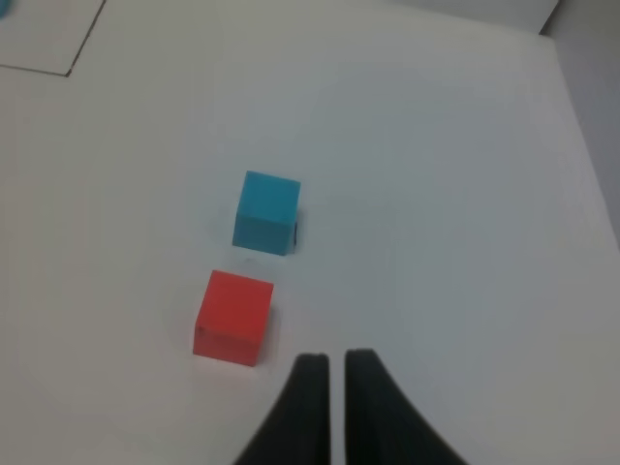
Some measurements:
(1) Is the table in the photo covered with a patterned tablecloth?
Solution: No, the table's surface is plain and pale.
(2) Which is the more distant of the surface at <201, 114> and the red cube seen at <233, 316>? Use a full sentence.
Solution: For the surface at <201, 114> versus the red cube seen at <233, 316>, the deeper object is the surface at <201, 114>.
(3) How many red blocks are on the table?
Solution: Just one
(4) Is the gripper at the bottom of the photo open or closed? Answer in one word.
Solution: Closed
